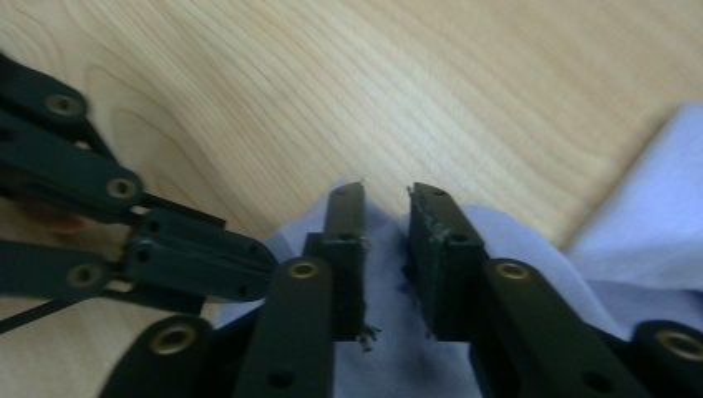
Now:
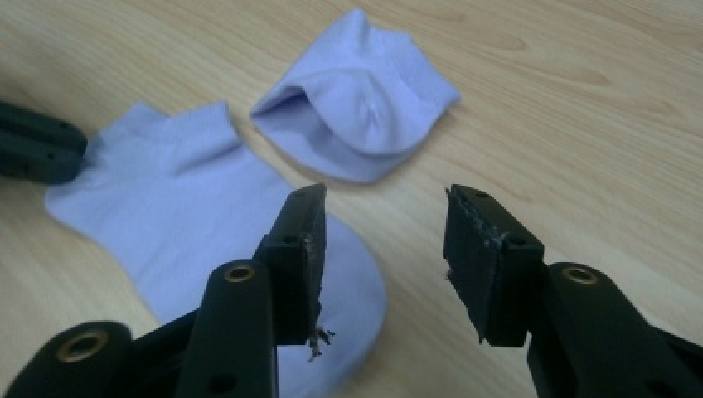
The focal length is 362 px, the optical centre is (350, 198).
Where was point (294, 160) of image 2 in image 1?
hidden
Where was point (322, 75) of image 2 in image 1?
out of view
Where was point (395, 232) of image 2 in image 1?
out of view
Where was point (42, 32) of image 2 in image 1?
[201, 17]
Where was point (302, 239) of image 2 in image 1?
on the gripper
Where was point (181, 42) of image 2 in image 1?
[410, 75]
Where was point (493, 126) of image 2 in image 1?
out of view
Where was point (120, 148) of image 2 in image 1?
hidden
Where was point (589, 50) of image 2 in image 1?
out of view
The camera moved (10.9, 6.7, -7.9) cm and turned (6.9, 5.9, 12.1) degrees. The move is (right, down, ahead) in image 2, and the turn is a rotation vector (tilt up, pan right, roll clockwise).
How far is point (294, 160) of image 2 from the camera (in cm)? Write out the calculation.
In image 1: hidden, so can't triangulate
Depth by eye ≈ 18.9 cm
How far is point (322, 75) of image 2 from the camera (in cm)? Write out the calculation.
In image 1: out of view, so can't triangulate
Depth by eye ≈ 17.4 cm
